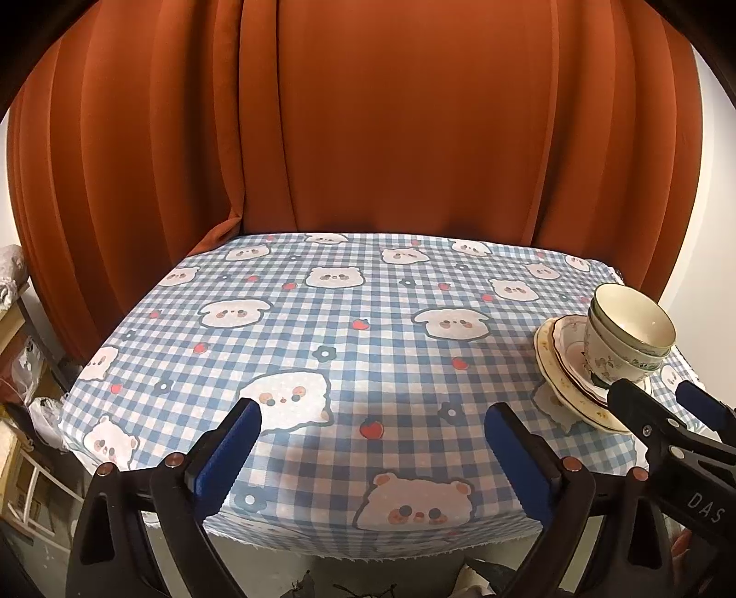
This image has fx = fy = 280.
Operator: Say whether the blue checked cloth at x=350, y=340 sits closer to the lens than the orange curtain at x=368, y=138 does. Yes or no?
Robot: Yes.
Operator: Can you tell how far pixel x=532, y=154 is from the camera?
Robot: ~48.8 cm.
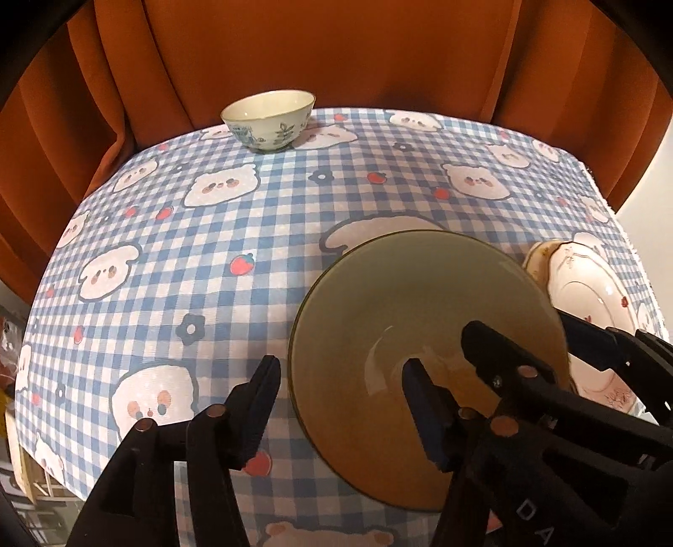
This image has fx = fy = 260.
Operator: Say whether the small white bowl at x=269, y=122 sits closer to the lens than pixel x=242, y=347 does. Yes or no?
Robot: No.
Operator: Can you tell how far the table at x=210, y=274 is from the camera?
Robot: ~21.3 cm.
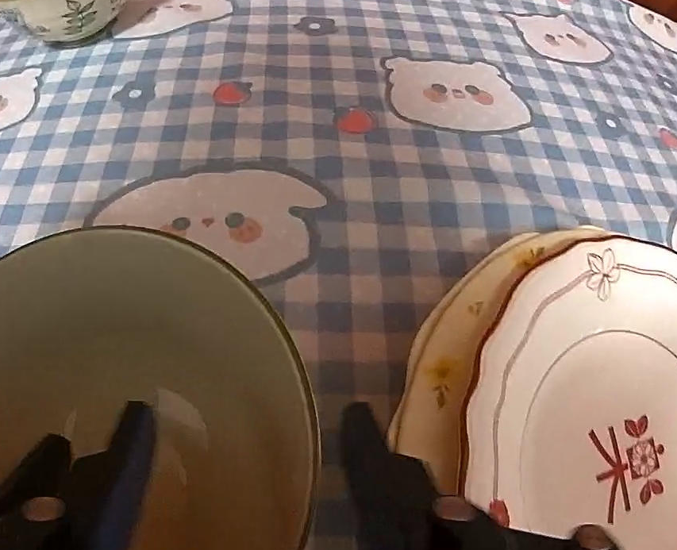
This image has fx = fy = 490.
Operator: Can you tell how far the pink-white plate at x=629, y=382 is from the camera?
Robot: ~18.2 cm.
